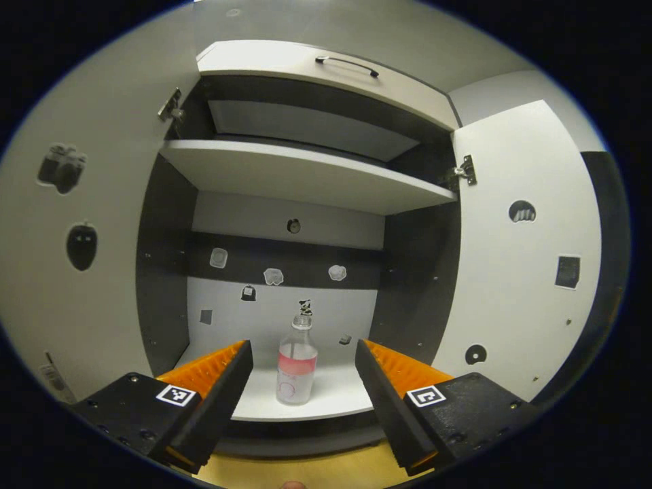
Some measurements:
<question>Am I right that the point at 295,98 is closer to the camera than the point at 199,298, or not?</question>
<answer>yes</answer>
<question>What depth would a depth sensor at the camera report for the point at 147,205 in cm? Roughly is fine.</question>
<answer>Somewhere near 21 centimetres.</answer>
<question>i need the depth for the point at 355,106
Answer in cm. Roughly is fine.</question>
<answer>Around 32 centimetres.</answer>
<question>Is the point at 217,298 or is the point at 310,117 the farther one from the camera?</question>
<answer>I think the point at 217,298.</answer>
